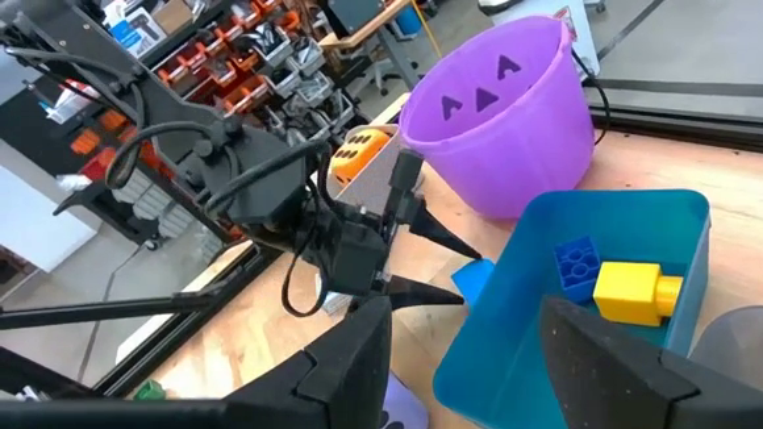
If the yellow brick near (628, 292) gets towed away from the middle of the image, which side goes first, right or left?
(1) right (2) left
(1) right

If the yellow brick near (628, 292) is the target, which direction of camera turn would worsen the aim, right or left?
(1) left (2) right
(1) left

